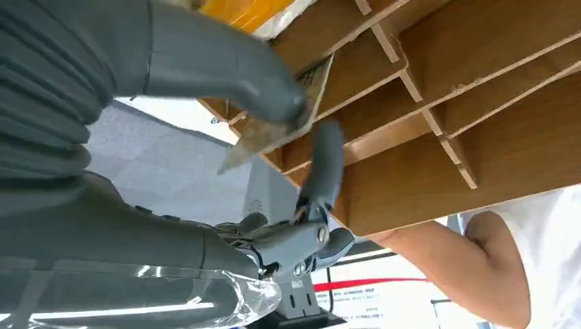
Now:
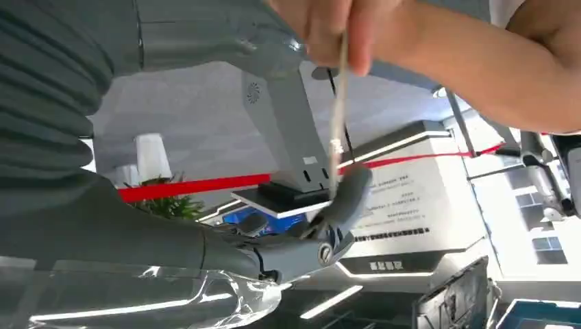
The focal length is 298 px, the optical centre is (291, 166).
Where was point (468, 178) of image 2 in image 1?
[432, 301]
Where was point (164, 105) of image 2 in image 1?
[157, 187]
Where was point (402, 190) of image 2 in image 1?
[367, 303]
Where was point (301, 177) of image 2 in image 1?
[287, 302]
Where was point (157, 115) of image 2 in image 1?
[146, 194]
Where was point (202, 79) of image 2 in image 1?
[201, 173]
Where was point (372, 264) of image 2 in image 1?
out of view
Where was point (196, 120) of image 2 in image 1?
[181, 204]
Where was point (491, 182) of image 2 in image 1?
[453, 309]
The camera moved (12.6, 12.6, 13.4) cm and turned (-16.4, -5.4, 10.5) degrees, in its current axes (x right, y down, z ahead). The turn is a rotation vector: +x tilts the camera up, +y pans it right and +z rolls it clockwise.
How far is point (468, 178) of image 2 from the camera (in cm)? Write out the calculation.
In image 1: (432, 301)
Lens distortion: small
Corrected for the turn = (432, 301) rotated by (16.4, 5.4, -10.5) degrees = (471, 183)
Disparity in y = 183 − 178 = 5 px, too small to triangulate
Depth ≈ 557.1 cm
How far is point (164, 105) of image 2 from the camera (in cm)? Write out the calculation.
In image 1: (157, 187)
Lens distortion: small
Corrected for the turn = (157, 187) rotated by (16.4, 5.4, -10.5) degrees = (187, 123)
Disparity in x = 187 − 164 = 23 px
Pixels from centre = 187 − 291 = -104 px
Depth = (focal length × move right − pixels from centre × move ahead) ÷ disparity = (298 × 12.6 − (-104) × 13.4) ÷ 23 = (3754.8 − (-1393.6)) ÷ 23 = 5148.4 ÷ 23 = 223.8 cm
